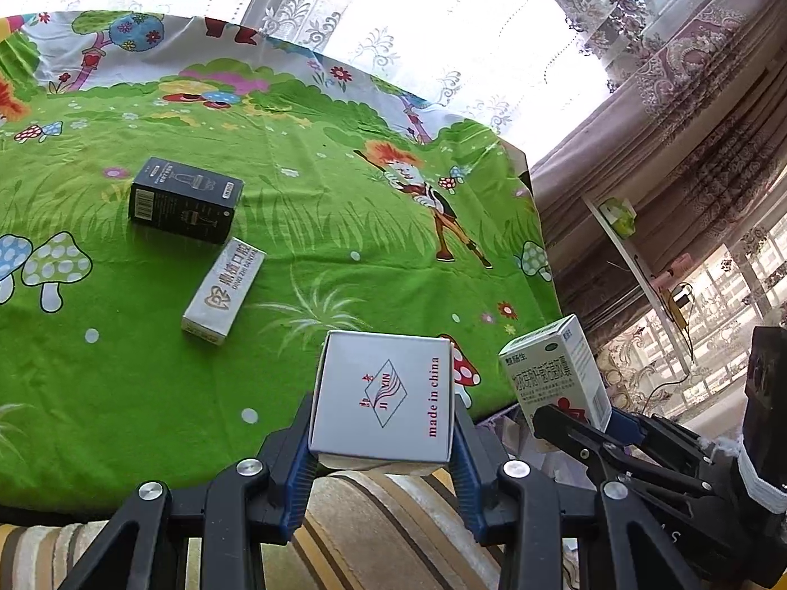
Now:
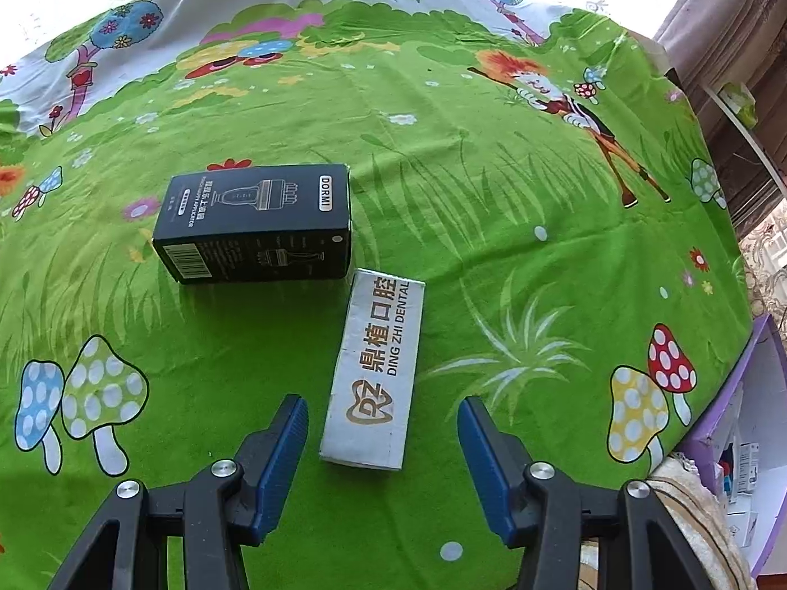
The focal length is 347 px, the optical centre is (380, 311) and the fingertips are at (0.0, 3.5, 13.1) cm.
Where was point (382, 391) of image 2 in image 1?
[226, 294]
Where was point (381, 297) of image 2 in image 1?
[239, 253]
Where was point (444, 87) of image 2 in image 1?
[328, 159]
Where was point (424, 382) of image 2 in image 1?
[251, 308]
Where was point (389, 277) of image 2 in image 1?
[247, 245]
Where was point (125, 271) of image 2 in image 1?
[95, 204]
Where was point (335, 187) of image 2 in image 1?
[234, 189]
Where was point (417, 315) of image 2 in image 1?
[257, 267]
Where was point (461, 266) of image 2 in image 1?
[293, 258]
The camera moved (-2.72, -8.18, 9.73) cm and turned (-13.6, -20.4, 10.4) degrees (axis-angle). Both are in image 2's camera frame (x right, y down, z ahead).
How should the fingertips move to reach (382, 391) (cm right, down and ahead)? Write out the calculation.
Match in image 1: (226, 294)
Lens distortion: small
Corrected for the turn = (226, 294) rotated by (13.6, 20.4, -10.4) degrees = (348, 230)
Shift in y = 230 - 391 = -161 px
Pixels from centre = 230 - 311 = -81 px
Depth = (focal length · move down - pixels from centre · move ahead) / shift = (347 · (-8.18) - (-81) · 9.73) / (-161) = (-2838.46 - (-788.13)) / (-161) = -2050.33 / (-161) = 12.7 cm
Right of the camera = (x - centre x) · depth / focal length = (382 - 380) · 12.7 / 347 = 0.1 cm
Down from the camera = (y - centre y) · depth / focal length = (391 - 311) · 12.7 / 347 = 2.9 cm
From the fingertips = (right, down, depth) - fingertips = (0.1, 2.9, 12.7) - (0.0, 3.5, 13.1) = (0.1, -0.6, -0.4) cm
Between the fingers? yes
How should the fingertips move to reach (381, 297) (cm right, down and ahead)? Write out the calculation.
Match in image 1: (239, 253)
Lens distortion: small
Corrected for the turn = (239, 253) rotated by (13.6, 20.4, -10.4) degrees = (350, 187)
Shift in y = 187 - 297 = -110 px
Pixels from centre = 187 - 311 = -124 px
Depth = (focal length · move down - pixels from centre · move ahead) / shift = (347 · (-8.18) - (-124) · 9.73) / (-110) = (-2838.46 - (-1206.52)) / (-110) = -1631.94 / (-110) = 14.8 cm
Right of the camera = (x - centre x) · depth / focal length = (381 - 380) · 14.8 / 347 = 0.0 cm
Down from the camera = (y - centre y) · depth / focal length = (297 - 311) · 14.8 / 347 = -0.6 cm
From the fingertips = (right, down, depth) - fingertips = (0.0, -0.6, 14.8) - (0.0, 3.5, 13.1) = (0.0, -4.1, 1.7) cm
Between the fingers? no
